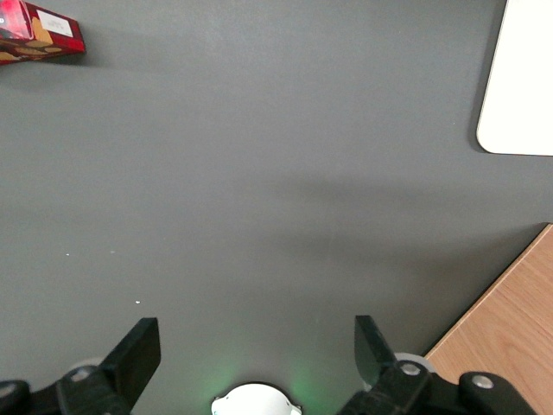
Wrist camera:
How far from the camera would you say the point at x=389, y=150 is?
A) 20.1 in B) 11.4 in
A
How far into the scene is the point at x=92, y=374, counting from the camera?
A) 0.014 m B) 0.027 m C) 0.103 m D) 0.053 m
C
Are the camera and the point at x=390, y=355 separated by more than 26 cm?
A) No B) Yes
A
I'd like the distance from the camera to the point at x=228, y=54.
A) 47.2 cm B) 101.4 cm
A
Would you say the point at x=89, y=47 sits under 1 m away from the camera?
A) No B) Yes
B
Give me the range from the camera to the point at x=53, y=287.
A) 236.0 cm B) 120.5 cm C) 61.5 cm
C
